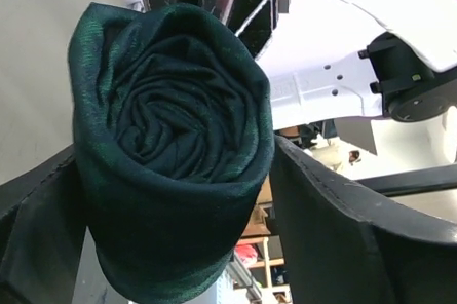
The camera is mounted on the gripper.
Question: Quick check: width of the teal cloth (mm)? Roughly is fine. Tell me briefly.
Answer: Around 53 mm, I'd say.

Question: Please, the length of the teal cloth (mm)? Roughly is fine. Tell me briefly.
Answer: It's 91 mm long.

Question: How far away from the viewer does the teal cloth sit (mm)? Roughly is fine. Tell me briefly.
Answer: About 119 mm.

